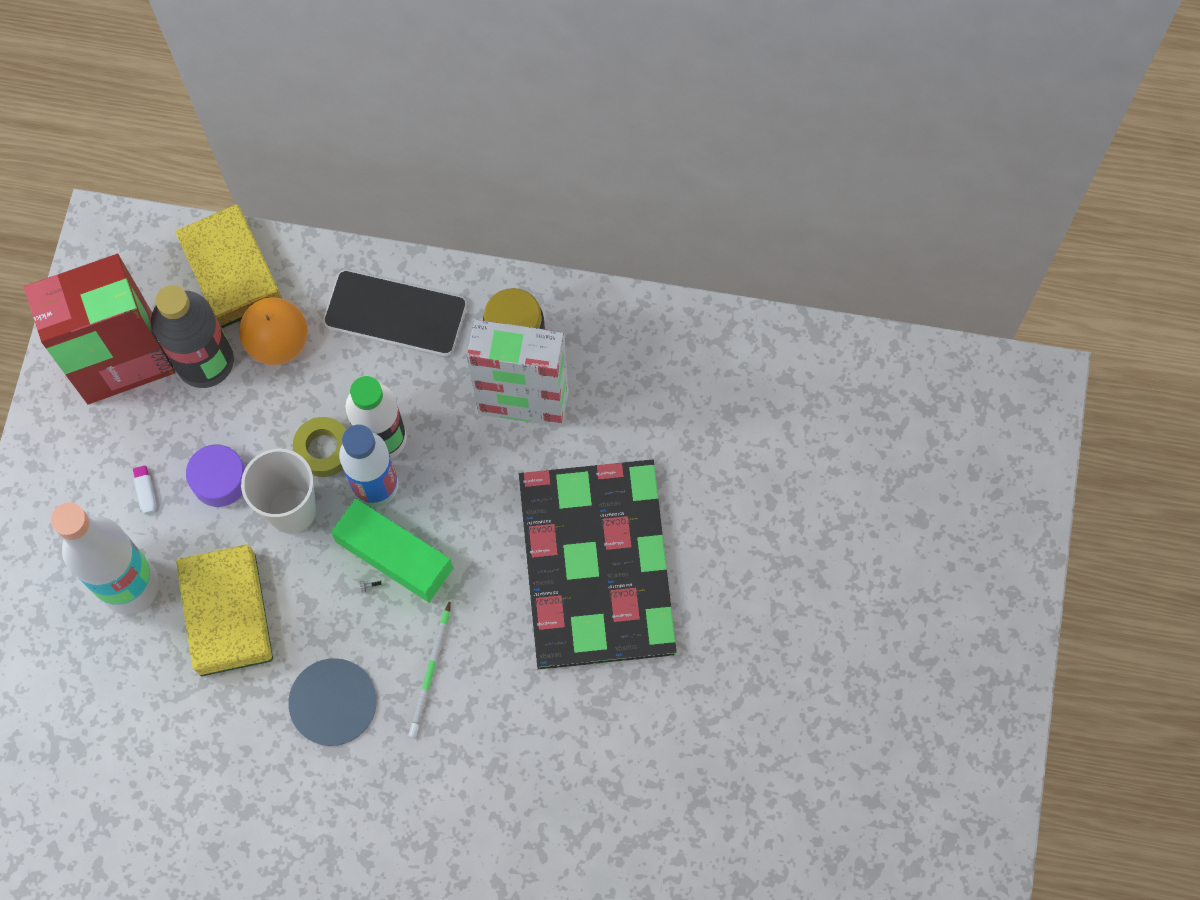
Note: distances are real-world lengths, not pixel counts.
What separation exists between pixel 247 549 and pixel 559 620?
31.4 centimetres

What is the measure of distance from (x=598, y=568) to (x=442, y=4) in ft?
2.184

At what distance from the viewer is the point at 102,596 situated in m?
1.917

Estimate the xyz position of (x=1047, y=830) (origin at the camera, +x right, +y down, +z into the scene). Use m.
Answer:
(0.593, 0.504, 2.651)

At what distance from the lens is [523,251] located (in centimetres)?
279.1

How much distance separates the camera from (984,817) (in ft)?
6.262

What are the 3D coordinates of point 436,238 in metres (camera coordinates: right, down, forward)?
(-0.229, -0.296, 2.802)

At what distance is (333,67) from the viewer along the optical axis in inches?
93.64

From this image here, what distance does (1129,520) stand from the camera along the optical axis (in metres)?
2.786

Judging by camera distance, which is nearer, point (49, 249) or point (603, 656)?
point (603, 656)

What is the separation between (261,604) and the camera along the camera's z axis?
196.2cm

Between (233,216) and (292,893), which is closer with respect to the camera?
(292,893)

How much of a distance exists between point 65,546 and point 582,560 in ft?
1.626

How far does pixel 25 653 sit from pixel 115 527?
0.207 meters

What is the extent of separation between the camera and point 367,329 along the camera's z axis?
206.7 cm

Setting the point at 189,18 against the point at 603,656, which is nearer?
the point at 603,656

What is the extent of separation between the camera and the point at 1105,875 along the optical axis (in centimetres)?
263.1
